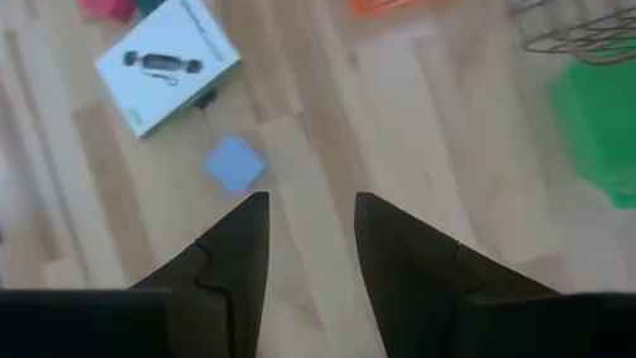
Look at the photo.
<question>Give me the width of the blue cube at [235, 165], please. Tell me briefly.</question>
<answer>Somewhere near 4.3 centimeters.</answer>
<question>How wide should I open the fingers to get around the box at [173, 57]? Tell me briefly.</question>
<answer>11.4 centimeters or so.</answer>
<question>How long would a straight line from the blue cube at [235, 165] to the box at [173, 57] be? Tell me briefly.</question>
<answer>Best guess: 10.6 centimeters.</answer>
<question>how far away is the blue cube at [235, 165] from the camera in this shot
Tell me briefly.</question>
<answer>36.0 centimeters from the camera.</answer>
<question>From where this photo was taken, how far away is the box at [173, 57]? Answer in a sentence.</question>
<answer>Its depth is about 34.9 centimeters.</answer>
